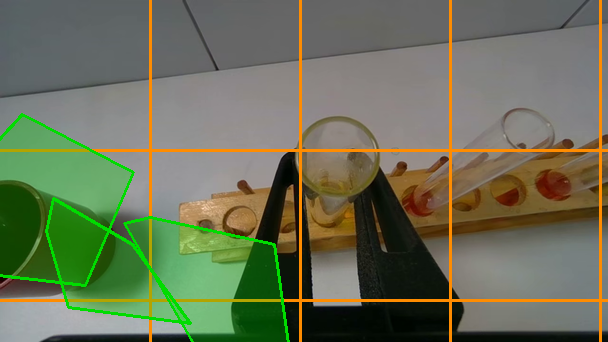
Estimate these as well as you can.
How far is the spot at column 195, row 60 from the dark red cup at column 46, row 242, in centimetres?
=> About 23.1 centimetres.
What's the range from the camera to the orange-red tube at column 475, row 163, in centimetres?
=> About 13.8 centimetres.
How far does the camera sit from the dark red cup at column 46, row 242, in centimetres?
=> About 20.1 centimetres.
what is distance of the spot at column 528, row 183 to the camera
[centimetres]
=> About 20.5 centimetres.
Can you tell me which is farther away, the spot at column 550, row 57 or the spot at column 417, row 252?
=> The spot at column 550, row 57.
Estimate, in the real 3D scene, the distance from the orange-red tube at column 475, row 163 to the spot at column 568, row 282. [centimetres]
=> About 21.1 centimetres.
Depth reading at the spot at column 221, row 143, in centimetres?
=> About 33.2 centimetres.
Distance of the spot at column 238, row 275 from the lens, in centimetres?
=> About 27.9 centimetres.
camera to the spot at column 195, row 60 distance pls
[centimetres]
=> About 34.8 centimetres.
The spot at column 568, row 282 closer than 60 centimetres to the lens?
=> Yep.
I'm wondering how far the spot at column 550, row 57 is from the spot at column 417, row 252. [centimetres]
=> About 38.5 centimetres.
